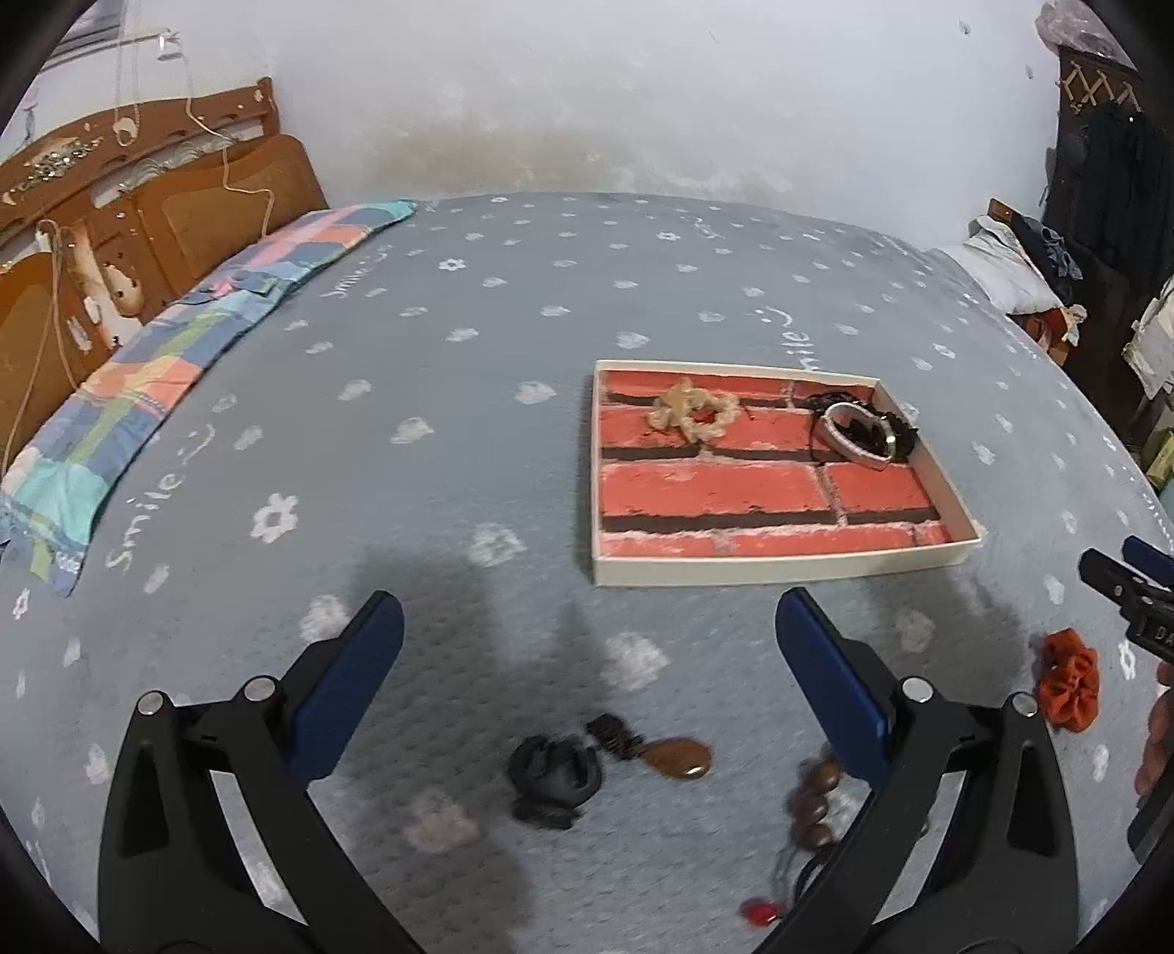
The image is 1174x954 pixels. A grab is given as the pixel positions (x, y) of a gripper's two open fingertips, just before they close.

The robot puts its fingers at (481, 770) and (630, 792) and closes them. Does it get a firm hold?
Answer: Yes

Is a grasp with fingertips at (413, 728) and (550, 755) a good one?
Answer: No

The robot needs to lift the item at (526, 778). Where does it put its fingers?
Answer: [[518, 736], [583, 821]]

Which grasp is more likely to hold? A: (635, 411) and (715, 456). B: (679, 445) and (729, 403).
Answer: B

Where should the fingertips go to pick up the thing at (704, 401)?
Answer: [[652, 398], [732, 440]]

